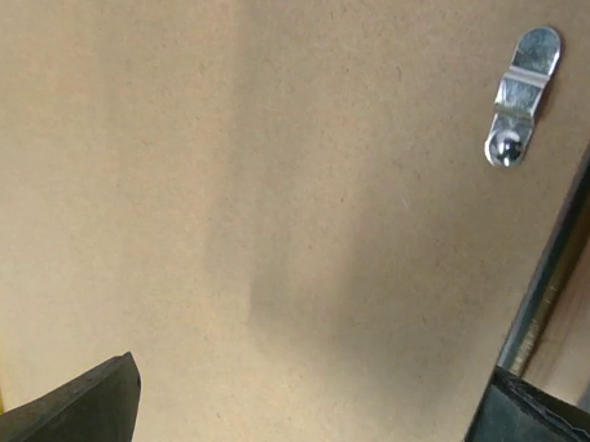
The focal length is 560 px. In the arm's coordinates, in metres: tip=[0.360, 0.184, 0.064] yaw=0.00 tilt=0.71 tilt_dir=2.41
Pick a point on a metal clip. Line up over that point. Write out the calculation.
Metal clip: pixel (523, 85)
Going straight down, the gripper lands at: (375, 302)
Error right in the picture ≈ 0.038 m
Error up in the picture ≈ 0.069 m
Picture right, in the arm's axes = (cos(yaw), sin(yaw)) = (cos(0.00), sin(0.00)) = (1.000, 0.000)
Picture up, in the arm's axes = (-sin(yaw), cos(yaw)) = (0.000, 1.000)
Move = error right × picture right + error up × picture up = 0.038 × (1.000, 0.000) + 0.069 × (0.000, 1.000) = (0.038, 0.069) m
Target = tip + move = (0.360, 0.184) + (0.038, 0.069) = (0.398, 0.253) m
Length of the move = √(0.038² + 0.069²) = 0.079 m
Lined up before the move (within 0.02 m)? 0.079 ≥ 0.02, so no
